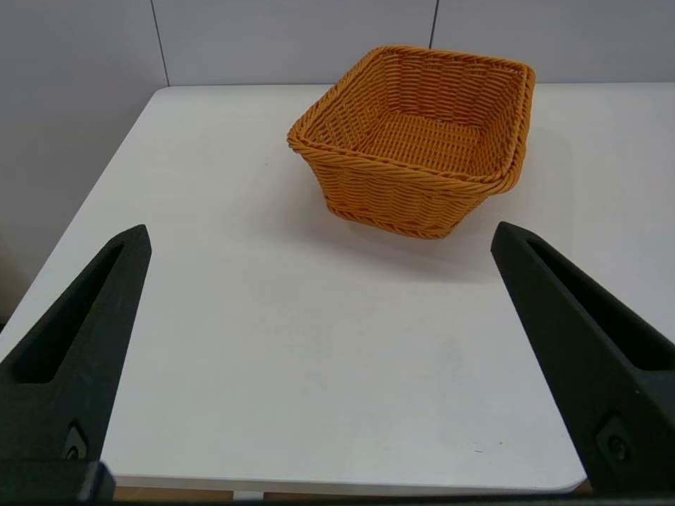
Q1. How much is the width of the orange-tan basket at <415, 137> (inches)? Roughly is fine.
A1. 8

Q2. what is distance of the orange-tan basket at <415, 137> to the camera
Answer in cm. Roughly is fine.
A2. 56

